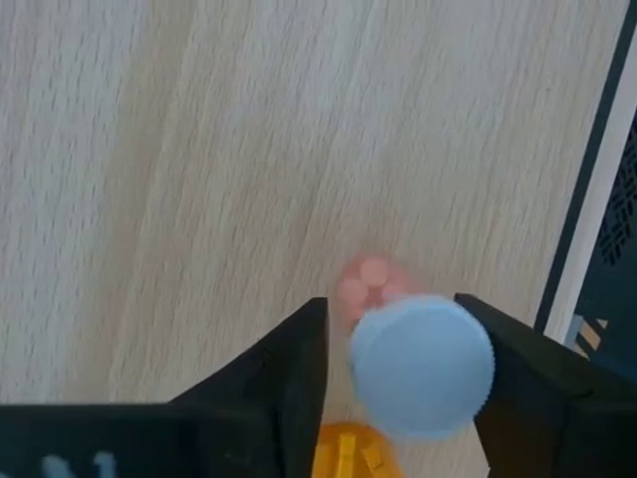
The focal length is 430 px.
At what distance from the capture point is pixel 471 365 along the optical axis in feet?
0.25

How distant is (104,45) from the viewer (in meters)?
0.12

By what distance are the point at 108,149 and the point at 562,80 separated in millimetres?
140

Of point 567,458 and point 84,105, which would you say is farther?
point 84,105

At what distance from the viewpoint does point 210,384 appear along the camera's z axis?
63mm

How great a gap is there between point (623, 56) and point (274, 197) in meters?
0.12

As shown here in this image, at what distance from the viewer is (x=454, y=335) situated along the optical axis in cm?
7.6

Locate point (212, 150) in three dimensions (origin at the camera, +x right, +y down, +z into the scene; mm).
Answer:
(-30, -26, 126)

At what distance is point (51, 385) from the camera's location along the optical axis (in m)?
0.13

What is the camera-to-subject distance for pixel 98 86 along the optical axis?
121mm

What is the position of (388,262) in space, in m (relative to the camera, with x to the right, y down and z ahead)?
(0.022, 0.007, 0.135)

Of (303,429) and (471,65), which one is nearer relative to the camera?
(303,429)

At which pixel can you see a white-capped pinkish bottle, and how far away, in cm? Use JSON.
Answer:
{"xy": [424, 368], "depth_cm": 7.7}

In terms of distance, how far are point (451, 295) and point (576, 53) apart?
0.288 ft

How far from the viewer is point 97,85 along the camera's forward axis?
0.12 metres

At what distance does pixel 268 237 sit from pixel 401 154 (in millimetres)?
48

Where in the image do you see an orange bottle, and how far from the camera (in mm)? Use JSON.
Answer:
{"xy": [351, 453], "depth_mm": 132}

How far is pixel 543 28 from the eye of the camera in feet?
0.42
